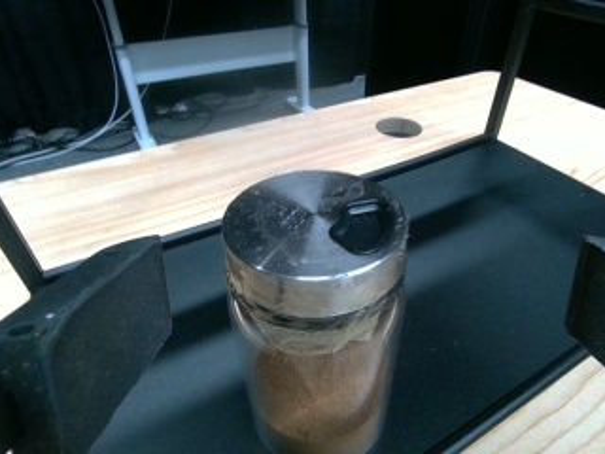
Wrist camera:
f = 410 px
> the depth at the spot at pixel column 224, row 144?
0.416 metres
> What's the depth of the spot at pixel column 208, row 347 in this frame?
0.213 metres
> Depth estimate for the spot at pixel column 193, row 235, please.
0.283 metres
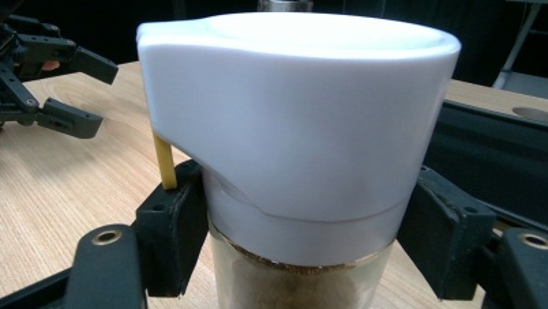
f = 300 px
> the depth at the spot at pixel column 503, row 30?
1.368 metres
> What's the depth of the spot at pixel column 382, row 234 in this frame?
0.069 metres
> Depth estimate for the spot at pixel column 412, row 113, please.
0.054 metres
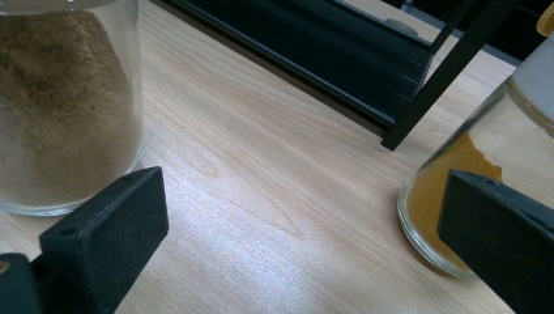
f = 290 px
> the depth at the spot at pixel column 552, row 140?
0.066 metres
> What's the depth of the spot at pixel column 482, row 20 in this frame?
0.100 metres
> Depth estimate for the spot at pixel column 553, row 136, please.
0.066 metres
